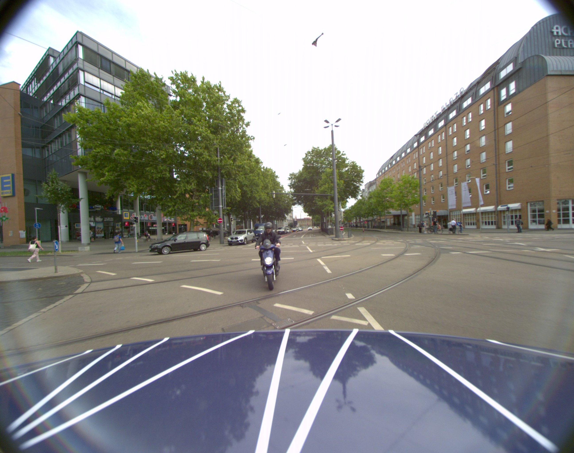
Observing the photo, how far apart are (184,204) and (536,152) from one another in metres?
45.6

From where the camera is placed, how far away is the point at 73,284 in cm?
688

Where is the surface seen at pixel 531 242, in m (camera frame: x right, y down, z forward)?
(17.14, 0.94, 14.20)

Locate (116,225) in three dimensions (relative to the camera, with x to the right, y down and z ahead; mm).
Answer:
(-32270, -654, 37914)

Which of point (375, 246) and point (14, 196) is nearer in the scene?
point (375, 246)

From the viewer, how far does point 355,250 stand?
44.0 feet

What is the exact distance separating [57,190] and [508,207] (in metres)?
49.4

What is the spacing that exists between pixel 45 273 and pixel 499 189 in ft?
164

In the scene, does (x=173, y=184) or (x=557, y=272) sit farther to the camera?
(x=173, y=184)

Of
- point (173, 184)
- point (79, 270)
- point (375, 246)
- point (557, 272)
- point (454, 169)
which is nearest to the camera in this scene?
point (557, 272)

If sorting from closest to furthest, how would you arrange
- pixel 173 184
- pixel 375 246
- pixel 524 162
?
pixel 375 246 → pixel 173 184 → pixel 524 162

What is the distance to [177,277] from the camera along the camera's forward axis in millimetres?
7311

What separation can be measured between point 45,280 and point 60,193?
1710cm

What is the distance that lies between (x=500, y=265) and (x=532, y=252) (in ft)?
15.8

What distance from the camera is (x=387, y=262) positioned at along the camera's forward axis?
28.7 feet

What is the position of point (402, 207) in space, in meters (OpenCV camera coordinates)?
(21.10, -3.96, 37.28)

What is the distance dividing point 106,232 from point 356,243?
162 ft

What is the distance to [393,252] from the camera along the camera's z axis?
1163 centimetres

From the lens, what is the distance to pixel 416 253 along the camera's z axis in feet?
36.4

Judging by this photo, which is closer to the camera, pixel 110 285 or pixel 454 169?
pixel 110 285

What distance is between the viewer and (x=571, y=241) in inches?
539

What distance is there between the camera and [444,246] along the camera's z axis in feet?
44.4

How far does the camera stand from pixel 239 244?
23641mm
